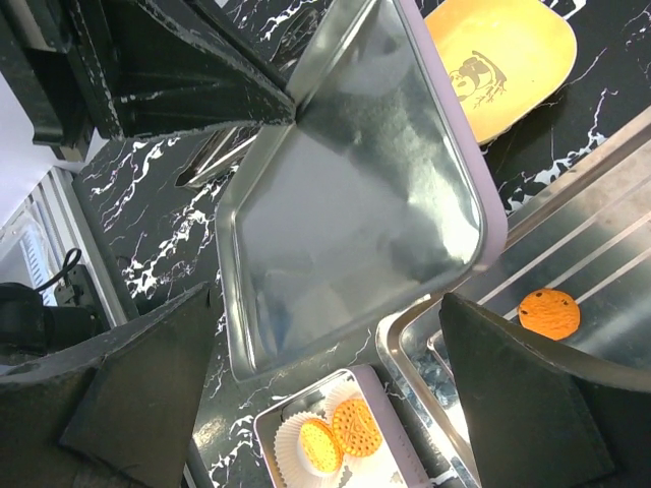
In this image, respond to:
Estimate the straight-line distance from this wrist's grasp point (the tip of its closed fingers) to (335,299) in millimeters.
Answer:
10

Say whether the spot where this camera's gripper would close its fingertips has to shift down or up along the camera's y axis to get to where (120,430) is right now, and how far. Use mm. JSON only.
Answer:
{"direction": "down", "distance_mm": 19}

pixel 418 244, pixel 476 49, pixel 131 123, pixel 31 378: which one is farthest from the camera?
pixel 476 49

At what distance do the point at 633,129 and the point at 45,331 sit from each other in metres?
0.634

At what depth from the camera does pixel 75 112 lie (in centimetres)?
15.2

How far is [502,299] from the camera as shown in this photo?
13.48 inches

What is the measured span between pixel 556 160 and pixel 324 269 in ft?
0.925

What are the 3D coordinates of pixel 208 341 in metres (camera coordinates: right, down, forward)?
(-0.042, 0.032, 0.139)

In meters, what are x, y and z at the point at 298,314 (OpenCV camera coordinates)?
(-0.014, 0.030, 0.182)

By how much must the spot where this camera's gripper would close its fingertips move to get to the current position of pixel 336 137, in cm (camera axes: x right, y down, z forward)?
(0.5, -6.6, 1.7)

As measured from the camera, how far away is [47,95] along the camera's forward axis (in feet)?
0.448

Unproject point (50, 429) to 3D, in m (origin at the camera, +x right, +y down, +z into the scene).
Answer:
(-0.044, 0.029, 0.062)

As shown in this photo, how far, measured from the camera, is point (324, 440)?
0.356 metres

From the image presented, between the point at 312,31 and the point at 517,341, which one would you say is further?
the point at 312,31

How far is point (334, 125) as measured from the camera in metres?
0.169

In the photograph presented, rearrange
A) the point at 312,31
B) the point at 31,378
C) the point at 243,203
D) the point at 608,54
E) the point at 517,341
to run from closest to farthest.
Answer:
1. the point at 31,378
2. the point at 517,341
3. the point at 243,203
4. the point at 608,54
5. the point at 312,31

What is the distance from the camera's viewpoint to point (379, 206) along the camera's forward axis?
13.9cm

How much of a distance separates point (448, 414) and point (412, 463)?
0.051m

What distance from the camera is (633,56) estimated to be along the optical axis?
1.095 feet

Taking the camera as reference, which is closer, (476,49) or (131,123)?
(131,123)

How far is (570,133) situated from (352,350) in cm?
27.9

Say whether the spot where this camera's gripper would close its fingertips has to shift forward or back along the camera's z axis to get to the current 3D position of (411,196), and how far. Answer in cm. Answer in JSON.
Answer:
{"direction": "back", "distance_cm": 2.3}

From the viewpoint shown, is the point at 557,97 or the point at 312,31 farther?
the point at 312,31

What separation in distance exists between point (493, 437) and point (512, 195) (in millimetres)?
300

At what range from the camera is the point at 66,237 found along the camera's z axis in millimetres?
627

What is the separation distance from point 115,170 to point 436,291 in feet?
2.042

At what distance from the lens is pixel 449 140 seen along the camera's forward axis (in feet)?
0.374
